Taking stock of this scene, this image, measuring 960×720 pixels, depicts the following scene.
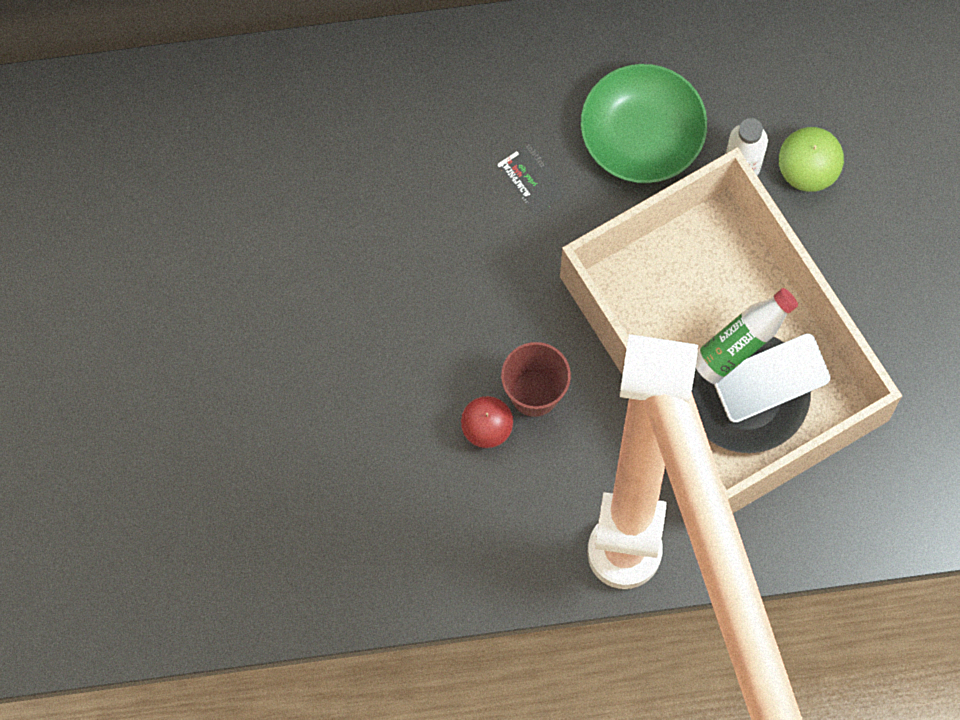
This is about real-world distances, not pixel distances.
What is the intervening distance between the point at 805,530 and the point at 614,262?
0.426m

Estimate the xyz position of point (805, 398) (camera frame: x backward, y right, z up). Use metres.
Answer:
(-3.818, 0.413, -0.049)

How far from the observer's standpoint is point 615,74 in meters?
3.928

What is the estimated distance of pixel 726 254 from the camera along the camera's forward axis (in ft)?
12.770

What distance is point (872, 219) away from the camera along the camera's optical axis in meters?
3.909

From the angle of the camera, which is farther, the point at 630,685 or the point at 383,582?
the point at 630,685

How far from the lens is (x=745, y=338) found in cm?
372.5

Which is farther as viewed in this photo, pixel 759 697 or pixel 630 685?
pixel 630 685

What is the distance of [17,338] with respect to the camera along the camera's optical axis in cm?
386.3

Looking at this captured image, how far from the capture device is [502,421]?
148.67 inches

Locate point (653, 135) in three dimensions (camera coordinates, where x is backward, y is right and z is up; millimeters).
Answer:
(-3936, 227, 294)

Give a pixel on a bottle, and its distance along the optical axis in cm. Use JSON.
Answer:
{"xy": [743, 336], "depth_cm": 372.5}

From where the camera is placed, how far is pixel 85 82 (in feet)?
12.990

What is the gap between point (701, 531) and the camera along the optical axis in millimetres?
3320

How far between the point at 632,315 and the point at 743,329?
196 mm

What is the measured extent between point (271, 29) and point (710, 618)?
1.175 meters

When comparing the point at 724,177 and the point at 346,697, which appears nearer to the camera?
the point at 724,177

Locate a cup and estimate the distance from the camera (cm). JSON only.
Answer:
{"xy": [535, 378], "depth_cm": 384.5}

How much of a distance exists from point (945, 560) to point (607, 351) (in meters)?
0.503
